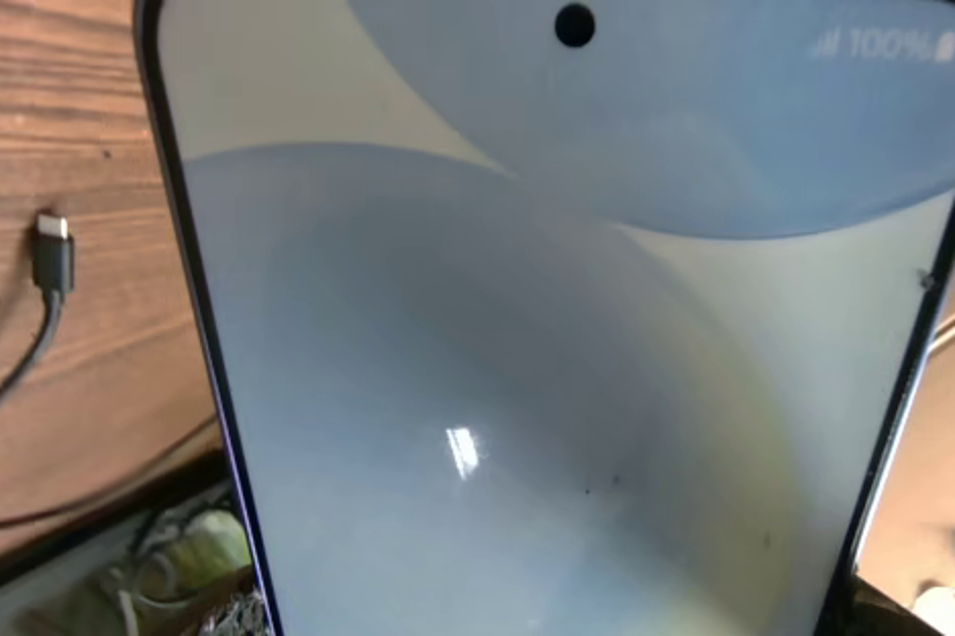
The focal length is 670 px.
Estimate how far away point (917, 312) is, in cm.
6.6
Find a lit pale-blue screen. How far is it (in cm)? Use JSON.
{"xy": [578, 388], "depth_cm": 7.2}
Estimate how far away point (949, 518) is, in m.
0.907
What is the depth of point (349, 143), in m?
0.061
